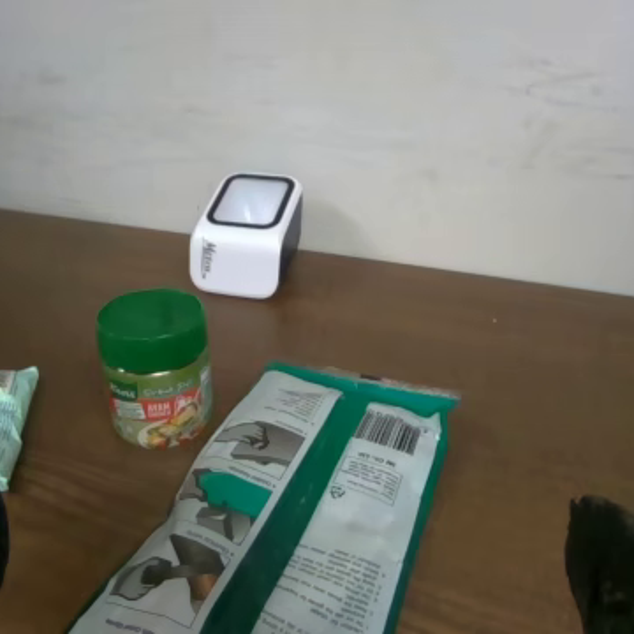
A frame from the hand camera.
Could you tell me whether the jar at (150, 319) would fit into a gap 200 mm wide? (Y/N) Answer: Y
